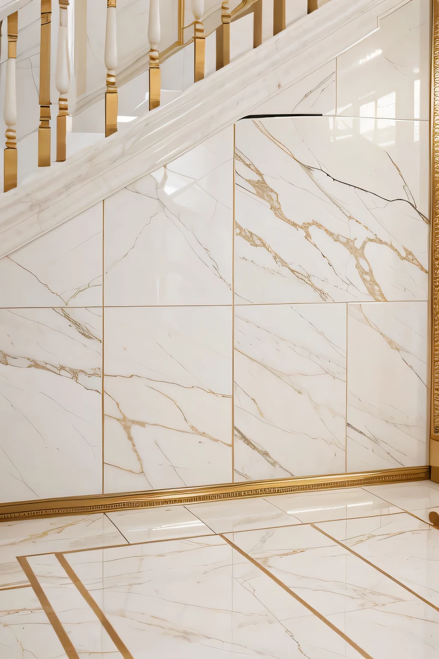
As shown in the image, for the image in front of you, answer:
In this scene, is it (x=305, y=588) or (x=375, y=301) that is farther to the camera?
(x=375, y=301)

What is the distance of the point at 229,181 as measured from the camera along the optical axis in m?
2.69

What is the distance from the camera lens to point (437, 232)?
298 centimetres

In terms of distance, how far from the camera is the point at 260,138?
271 centimetres

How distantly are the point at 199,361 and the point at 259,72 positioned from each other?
49.9 inches

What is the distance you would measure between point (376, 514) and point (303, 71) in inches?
77.1

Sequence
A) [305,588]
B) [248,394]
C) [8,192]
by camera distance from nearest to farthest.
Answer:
[305,588], [8,192], [248,394]

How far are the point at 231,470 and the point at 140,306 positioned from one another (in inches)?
33.1

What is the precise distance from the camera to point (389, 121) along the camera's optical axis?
2.90 meters

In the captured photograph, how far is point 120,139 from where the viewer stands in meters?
2.41

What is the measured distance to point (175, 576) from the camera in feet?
6.61

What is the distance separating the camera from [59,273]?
248cm

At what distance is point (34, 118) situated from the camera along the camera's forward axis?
2805mm

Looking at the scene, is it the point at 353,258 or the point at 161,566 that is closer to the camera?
the point at 161,566

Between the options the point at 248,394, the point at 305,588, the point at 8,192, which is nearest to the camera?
the point at 305,588

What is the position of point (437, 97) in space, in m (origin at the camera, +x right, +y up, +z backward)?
(1.04, 1.10, -2.92)

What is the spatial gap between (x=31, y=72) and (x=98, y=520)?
203cm

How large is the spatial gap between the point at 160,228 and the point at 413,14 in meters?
1.60

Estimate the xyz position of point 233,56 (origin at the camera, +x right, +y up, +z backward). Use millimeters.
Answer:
(61, 1191, -2682)

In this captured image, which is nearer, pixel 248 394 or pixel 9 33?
pixel 9 33

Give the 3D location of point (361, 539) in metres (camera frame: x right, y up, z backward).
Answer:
(0.54, -0.80, -2.34)

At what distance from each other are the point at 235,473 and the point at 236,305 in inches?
29.7

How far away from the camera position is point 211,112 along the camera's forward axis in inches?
101
